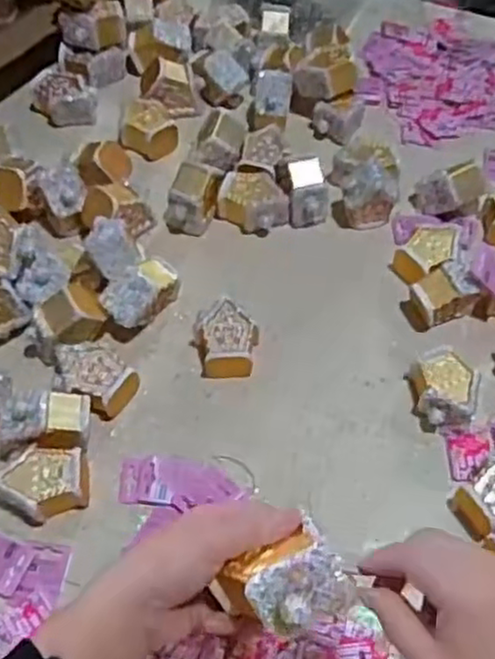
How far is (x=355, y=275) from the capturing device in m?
0.826

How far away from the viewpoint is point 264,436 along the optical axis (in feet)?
2.364

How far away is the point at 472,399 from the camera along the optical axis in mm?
686

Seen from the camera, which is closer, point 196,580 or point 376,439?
point 196,580

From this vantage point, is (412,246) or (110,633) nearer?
(110,633)

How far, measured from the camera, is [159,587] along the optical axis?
38.7cm

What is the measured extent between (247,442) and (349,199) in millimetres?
325

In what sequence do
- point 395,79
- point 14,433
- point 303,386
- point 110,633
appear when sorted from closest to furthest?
point 110,633
point 14,433
point 303,386
point 395,79

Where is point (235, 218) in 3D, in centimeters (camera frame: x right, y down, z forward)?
(-1.3, -13.8, 85.7)

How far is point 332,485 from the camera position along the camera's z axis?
2.236 ft

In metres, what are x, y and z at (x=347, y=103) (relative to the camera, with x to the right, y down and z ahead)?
(0.139, -0.307, 0.932)

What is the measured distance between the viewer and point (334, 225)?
870 millimetres

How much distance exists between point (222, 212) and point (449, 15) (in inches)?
21.80

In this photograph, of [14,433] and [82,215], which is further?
[82,215]

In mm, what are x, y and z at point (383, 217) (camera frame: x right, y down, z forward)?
(173, -142, 860)

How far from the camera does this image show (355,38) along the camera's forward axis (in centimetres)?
106.3

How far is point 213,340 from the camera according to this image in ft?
2.414

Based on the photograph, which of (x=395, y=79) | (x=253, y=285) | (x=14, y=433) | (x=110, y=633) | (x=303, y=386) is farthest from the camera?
(x=395, y=79)

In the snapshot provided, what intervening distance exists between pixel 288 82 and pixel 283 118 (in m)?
0.048

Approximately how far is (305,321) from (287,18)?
491 mm

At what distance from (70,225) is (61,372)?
0.692 feet

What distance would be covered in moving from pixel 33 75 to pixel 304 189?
0.423 meters

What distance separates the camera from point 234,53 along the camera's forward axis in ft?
3.182
